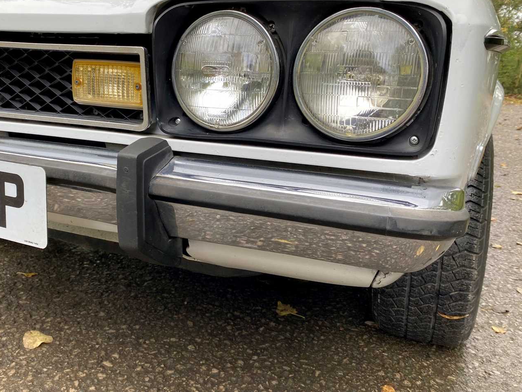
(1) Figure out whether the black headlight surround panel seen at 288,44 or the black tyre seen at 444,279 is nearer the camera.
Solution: The black headlight surround panel is closest.
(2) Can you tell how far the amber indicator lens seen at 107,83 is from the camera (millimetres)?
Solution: Its depth is about 868 mm.
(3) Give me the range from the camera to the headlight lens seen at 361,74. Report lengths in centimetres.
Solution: Maybe 75.2 cm.
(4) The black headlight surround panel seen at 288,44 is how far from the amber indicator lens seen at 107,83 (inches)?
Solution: Approximately 9.6 in.
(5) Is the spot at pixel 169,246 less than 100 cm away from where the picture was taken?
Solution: yes
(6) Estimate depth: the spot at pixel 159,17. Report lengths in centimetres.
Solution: 80.8 cm or so.
